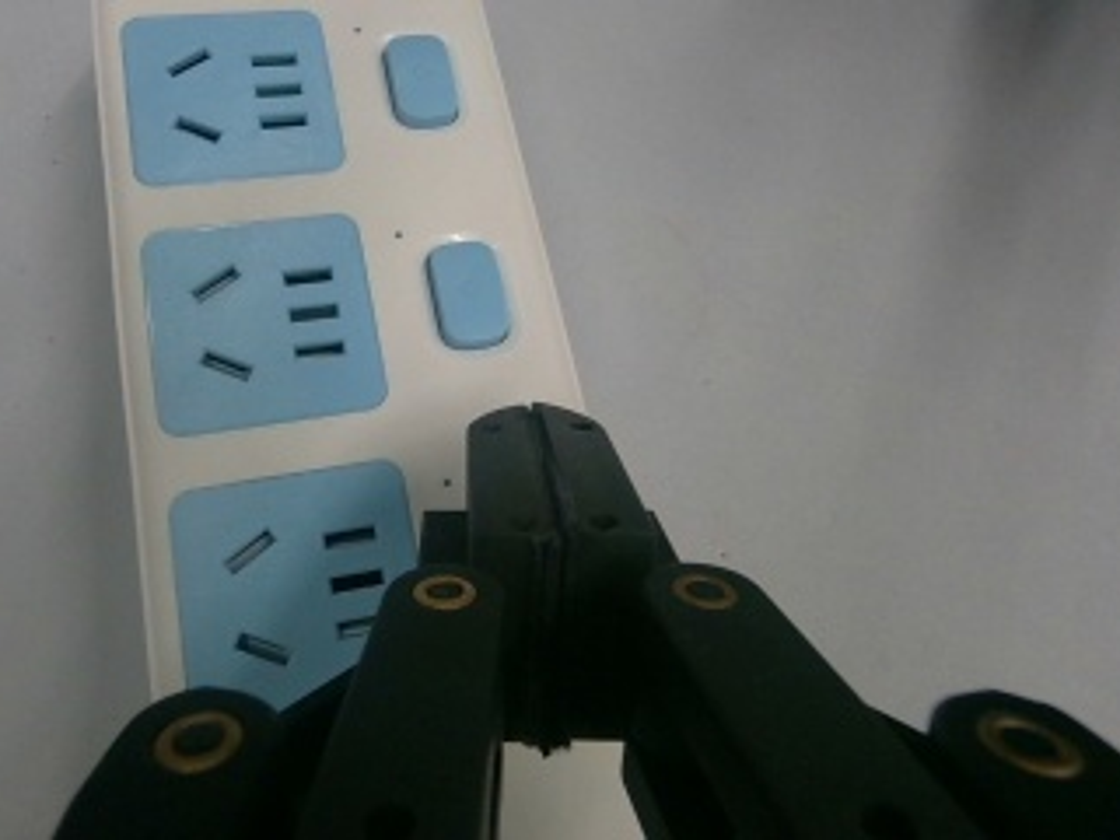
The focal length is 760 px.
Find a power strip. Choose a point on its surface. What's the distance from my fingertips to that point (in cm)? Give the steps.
Where the fingertips would meet: pixel (523, 470), depth ≈ 11.4 cm
Power strip: pixel (337, 292), depth ≈ 12.3 cm
Ahead = object depth − fingertip depth = 12.3 − 11.4 = 0.9 cm
Right of the fingertips ≈ -2.9 cm
Down from the fingertips ≈ -2.8 cm
Straight-line distance = √(ahead² + right² + down²) = √(0.9² + (-2.9)² + (-2.8)²) = 4.1 cm
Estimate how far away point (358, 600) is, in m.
0.110
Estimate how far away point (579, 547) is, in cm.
7.6
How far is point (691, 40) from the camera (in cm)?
18.4
